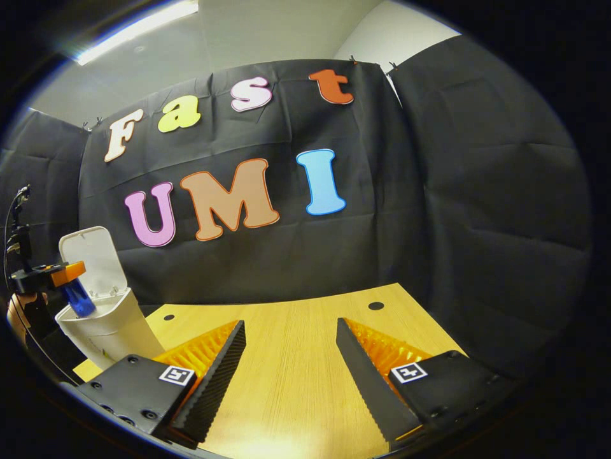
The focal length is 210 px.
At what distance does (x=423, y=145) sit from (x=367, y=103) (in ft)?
1.212

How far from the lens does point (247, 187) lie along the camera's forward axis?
2.753ft

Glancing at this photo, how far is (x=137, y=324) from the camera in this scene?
314 millimetres

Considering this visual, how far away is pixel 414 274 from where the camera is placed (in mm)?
949

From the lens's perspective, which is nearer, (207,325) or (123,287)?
(123,287)

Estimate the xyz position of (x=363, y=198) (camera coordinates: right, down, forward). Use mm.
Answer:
(256, -158, 895)

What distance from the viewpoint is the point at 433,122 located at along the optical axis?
0.771 metres

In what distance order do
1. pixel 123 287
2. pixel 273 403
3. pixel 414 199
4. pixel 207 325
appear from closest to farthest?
pixel 273 403 < pixel 123 287 < pixel 207 325 < pixel 414 199

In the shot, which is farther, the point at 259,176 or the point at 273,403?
the point at 259,176

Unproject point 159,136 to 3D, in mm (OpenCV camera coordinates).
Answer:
(-713, -572, 773)

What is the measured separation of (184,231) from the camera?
0.818m

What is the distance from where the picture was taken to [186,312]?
754 millimetres

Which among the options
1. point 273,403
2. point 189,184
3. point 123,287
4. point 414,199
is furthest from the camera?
point 414,199

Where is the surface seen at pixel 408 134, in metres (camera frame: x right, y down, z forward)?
(0.557, -0.582, 0.910)

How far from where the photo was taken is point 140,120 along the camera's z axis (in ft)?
2.418

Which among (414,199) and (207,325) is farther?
(414,199)

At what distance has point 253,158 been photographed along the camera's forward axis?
83.7 cm

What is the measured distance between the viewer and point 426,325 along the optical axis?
499 mm

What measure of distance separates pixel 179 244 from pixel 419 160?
1.259 meters

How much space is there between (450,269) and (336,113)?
1.034 meters

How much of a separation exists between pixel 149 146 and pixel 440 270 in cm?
166.7

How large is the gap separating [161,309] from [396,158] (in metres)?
1.431

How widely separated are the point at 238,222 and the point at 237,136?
44.5cm
